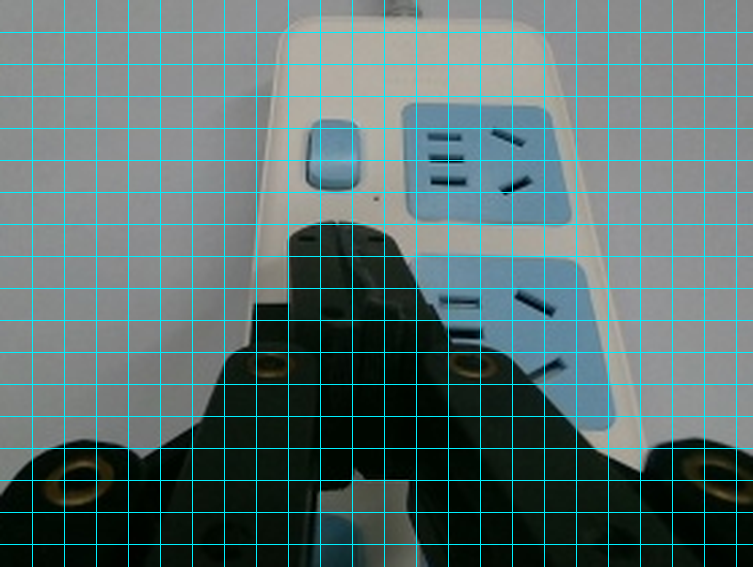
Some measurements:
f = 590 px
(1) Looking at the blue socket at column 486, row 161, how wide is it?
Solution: about 3.4cm
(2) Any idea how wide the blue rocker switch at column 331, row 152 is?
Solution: about 1.1cm
